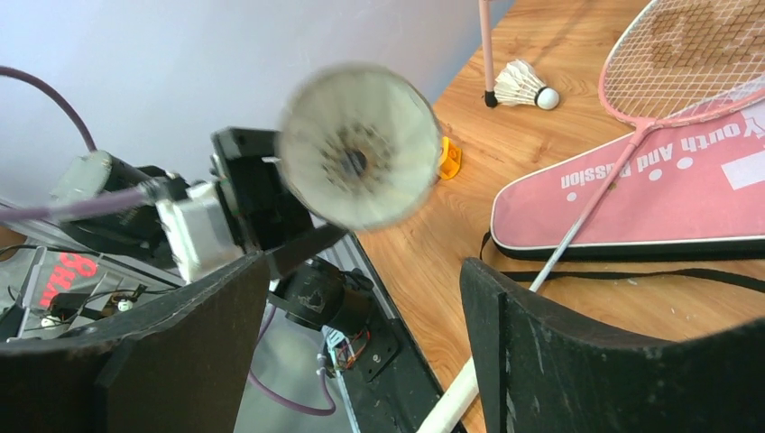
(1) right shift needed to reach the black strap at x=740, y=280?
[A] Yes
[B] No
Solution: [A] Yes
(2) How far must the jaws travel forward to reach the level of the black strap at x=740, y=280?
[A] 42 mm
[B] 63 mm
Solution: [B] 63 mm
